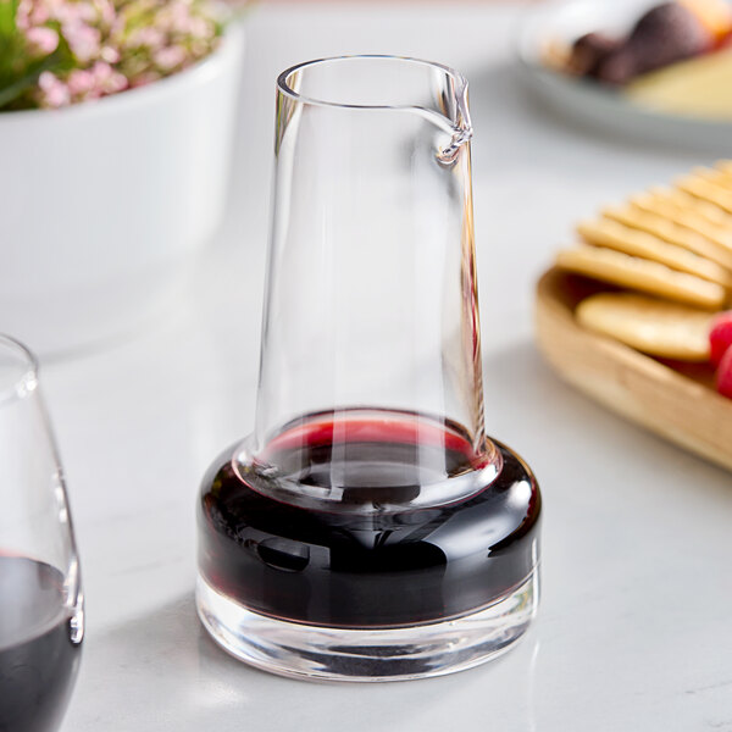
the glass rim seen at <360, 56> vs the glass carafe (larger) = The glass carafe.
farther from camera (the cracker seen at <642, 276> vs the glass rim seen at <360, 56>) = The cracker.
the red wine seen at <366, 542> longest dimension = 3.6 in.
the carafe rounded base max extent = 3.3 in.
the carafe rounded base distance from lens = 21.3 in.
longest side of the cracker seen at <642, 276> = 2.5 in.
